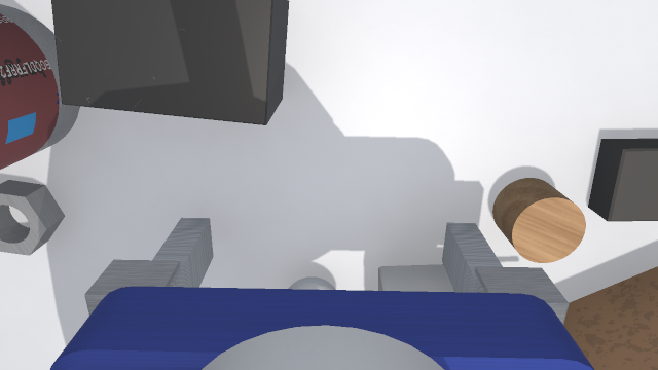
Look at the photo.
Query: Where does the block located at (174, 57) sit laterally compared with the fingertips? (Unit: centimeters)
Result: 4.2 cm to the left.
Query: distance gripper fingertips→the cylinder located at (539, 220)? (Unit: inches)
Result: About 3.1 in.
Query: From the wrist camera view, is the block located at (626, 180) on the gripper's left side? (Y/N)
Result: N.
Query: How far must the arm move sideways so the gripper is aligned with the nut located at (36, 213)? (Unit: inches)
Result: 4.5 in to the left.
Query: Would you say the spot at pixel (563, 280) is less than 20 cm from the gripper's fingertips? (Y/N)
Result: Y.
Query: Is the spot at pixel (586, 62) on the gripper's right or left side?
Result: Right.
